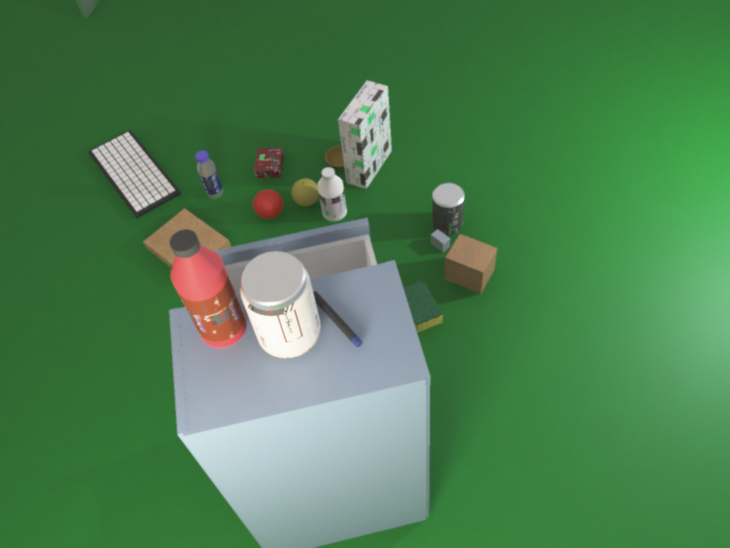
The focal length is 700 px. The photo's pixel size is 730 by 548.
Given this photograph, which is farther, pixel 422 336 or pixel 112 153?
pixel 112 153

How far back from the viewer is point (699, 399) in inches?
55.65

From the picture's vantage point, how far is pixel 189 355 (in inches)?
34.89

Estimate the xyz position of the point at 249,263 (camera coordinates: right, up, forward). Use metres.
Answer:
(-0.132, 0.012, 0.808)

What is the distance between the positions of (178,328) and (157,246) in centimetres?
85.0

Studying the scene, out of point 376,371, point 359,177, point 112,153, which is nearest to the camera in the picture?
point 376,371

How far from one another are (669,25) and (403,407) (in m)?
1.723

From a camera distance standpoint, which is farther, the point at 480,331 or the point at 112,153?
the point at 112,153

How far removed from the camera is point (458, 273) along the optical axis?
1577 millimetres

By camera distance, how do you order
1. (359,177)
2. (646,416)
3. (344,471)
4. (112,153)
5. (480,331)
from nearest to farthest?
(344,471) → (646,416) → (480,331) → (359,177) → (112,153)

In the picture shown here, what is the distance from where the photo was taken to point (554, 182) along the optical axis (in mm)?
1769

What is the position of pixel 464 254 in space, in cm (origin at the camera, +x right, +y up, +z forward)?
(22.1, 4.3, 155.7)

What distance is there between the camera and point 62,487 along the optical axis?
1404 millimetres

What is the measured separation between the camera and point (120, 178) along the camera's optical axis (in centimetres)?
186.7

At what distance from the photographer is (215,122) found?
6.514 ft

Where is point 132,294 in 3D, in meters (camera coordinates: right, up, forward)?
(-0.548, -0.048, 1.664)

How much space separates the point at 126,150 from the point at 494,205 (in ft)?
3.289

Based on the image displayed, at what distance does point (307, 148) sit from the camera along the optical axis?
190.1 cm

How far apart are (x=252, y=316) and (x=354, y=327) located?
0.475ft

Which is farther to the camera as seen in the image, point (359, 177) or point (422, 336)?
point (359, 177)

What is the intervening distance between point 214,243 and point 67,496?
2.097 feet

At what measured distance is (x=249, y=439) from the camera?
87.1 cm

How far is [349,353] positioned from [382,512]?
47.8cm
